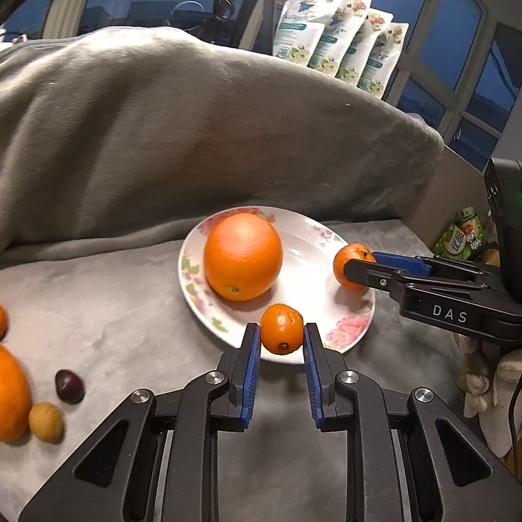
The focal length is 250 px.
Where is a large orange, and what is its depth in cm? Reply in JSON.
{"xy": [243, 249], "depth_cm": 17.3}
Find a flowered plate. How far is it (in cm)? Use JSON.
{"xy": [305, 285], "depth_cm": 24.0}
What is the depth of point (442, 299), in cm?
11.0
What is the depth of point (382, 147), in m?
0.291
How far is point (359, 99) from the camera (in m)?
0.222
